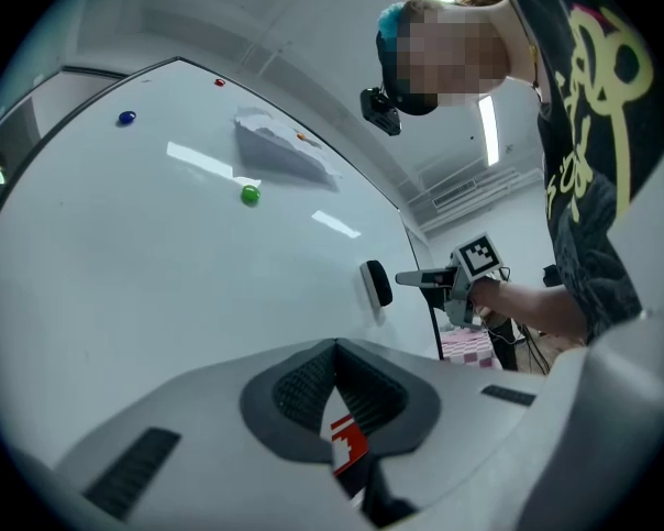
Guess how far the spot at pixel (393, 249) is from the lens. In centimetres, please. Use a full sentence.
The spot at pixel (393, 249) appears at a camera distance of 59.8 cm.
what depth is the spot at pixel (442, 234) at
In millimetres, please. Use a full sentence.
In this image, the depth of the spot at pixel (442, 234) is roughly 3227 mm.
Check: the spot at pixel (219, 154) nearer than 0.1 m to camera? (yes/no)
no
